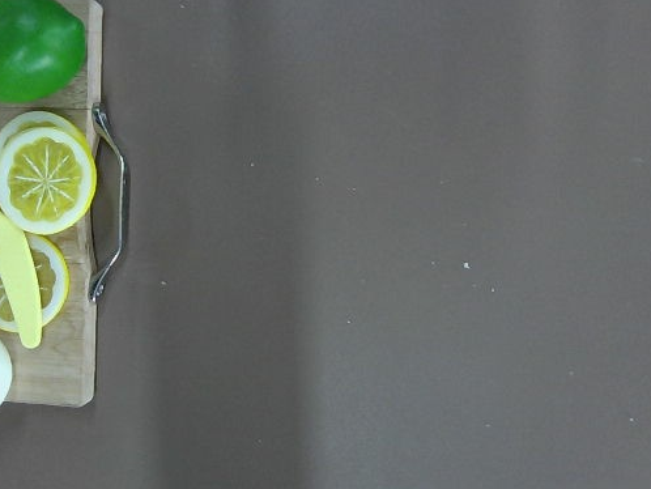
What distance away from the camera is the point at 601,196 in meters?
0.34

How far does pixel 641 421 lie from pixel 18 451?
1.209ft

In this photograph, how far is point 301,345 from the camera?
1.174ft

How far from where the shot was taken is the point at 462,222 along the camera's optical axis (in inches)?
13.65

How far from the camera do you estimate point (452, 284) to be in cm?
35.0

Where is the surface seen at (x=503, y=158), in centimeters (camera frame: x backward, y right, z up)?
(-34.3, 10.0, 4.8)

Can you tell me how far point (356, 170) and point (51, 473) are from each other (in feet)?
0.87

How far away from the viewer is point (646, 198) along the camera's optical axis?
0.34 metres

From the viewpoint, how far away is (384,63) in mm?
343

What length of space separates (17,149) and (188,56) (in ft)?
0.36

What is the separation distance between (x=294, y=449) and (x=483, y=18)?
0.886 ft

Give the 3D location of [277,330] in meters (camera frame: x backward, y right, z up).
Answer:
(-0.358, -0.028, -0.050)

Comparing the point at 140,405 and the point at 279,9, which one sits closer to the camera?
the point at 279,9

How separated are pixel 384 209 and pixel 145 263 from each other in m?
0.15

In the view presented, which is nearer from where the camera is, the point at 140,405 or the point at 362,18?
the point at 362,18

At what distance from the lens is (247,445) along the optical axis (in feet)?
1.20

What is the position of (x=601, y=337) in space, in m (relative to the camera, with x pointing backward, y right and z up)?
(-0.347, 0.153, -0.052)

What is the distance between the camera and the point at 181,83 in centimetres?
35.1

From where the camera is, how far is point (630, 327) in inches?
13.59

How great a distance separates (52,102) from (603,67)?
310 mm
